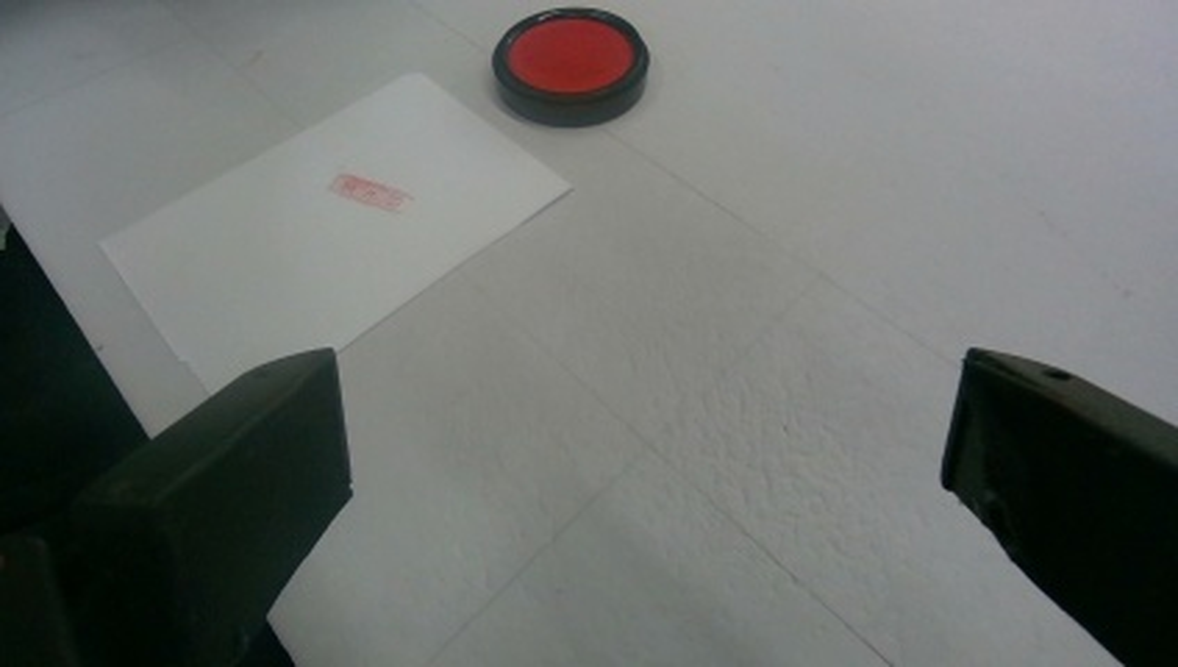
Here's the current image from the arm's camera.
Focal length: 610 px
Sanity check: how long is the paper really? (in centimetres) Approximately 14.6 centimeters
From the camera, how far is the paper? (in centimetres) Approximately 22.4 centimeters
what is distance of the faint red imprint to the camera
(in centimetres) Approximately 24.0 centimeters
